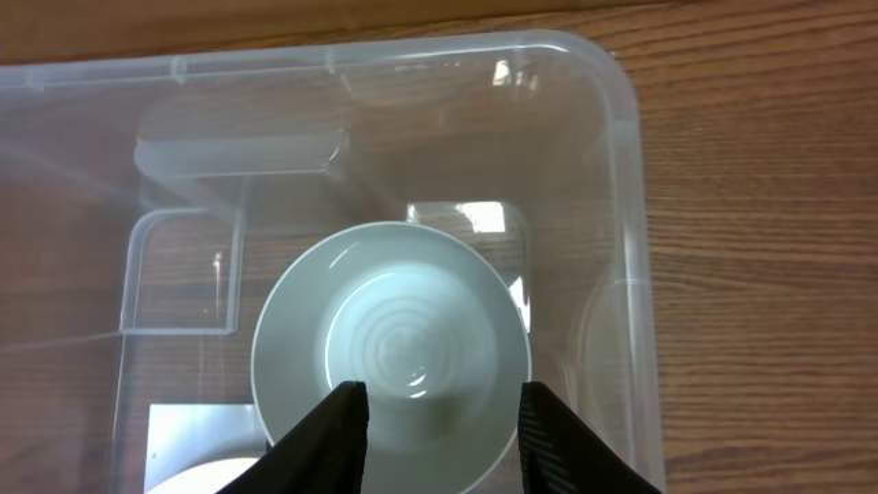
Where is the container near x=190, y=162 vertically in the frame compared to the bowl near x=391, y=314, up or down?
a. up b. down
a.
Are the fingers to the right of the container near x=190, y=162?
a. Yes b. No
a.
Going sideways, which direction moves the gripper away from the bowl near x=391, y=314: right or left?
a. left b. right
b.
